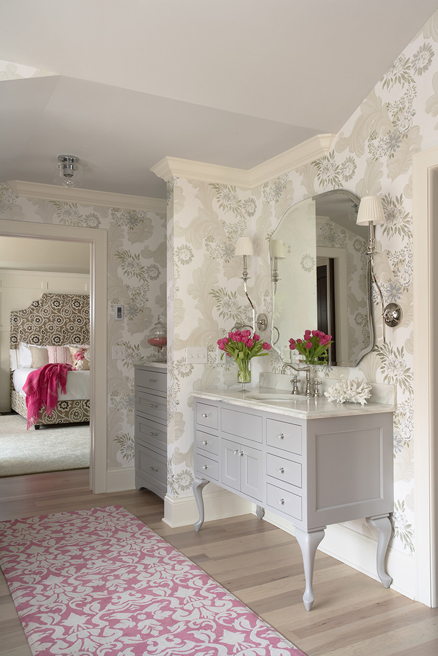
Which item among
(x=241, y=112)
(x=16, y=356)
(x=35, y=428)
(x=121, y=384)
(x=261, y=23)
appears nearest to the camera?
(x=261, y=23)

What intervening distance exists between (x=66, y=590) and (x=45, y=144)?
2.46 m

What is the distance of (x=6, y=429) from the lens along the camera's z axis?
22.8 ft

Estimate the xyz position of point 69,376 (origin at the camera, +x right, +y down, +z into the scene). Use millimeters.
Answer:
(-2041, 665, 7148)

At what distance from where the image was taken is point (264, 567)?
2766 mm

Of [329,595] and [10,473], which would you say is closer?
[329,595]

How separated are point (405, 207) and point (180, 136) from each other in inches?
53.7

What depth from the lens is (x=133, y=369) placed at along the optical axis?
171 inches

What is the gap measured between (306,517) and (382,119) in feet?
6.44

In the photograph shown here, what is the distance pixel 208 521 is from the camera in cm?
353

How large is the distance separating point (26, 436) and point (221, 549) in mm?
4272

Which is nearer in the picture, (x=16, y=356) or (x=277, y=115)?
(x=277, y=115)

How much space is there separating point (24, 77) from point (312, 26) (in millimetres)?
1252

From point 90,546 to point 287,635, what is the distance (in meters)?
1.38

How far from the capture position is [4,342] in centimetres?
848

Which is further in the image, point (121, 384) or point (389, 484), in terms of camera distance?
point (121, 384)

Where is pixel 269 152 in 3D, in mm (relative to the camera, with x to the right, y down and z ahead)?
(317, -1115, 3316)

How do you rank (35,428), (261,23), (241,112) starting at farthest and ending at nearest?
(35,428) > (241,112) > (261,23)

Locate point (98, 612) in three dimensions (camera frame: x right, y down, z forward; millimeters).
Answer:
(-527, 1247, 2293)

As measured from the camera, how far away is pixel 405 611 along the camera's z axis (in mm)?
2283

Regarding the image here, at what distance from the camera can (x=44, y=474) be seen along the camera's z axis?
190 inches

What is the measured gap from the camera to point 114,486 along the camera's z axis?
4230mm

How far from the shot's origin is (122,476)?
14.0 ft
